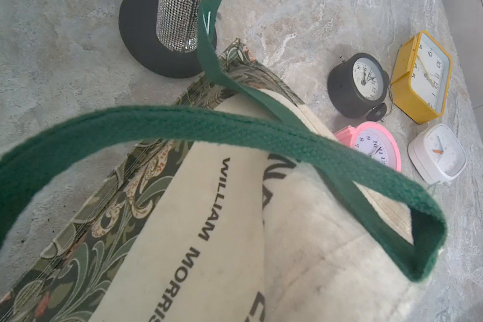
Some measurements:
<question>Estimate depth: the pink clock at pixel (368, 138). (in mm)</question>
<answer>455</answer>
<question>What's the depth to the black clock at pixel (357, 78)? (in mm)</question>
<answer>439</answer>
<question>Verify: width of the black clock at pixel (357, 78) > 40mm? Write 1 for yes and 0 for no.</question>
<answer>1</answer>
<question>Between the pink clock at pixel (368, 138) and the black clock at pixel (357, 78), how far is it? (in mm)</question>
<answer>90</answer>
